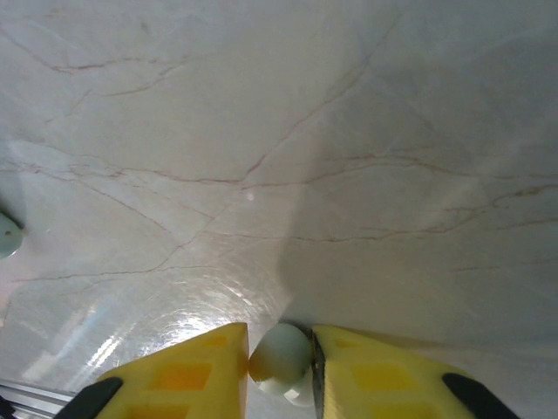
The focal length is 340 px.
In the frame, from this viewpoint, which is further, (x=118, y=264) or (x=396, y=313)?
(x=118, y=264)

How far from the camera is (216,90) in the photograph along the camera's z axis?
6.1 centimetres

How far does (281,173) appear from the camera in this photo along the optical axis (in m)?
0.07

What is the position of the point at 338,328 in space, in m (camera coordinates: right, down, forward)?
(0.016, 0.029, 0.084)

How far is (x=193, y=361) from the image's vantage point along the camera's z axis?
0.07 m

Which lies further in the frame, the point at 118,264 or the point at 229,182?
the point at 118,264

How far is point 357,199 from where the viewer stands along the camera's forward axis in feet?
0.21

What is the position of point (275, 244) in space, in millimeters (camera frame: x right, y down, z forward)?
(0, 8, 77)

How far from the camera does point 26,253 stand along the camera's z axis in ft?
0.43

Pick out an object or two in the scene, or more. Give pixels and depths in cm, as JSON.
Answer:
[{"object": "mint green earbud", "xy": [282, 352], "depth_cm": 8.4}]

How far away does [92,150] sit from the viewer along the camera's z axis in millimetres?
83

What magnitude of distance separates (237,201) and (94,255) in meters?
0.06

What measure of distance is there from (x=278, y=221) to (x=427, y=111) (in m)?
0.04

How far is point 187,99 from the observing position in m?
0.07

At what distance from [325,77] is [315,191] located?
0.069 ft

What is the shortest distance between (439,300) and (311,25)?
0.184ft

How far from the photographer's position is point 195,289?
0.10 meters

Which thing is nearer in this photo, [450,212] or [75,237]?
[450,212]
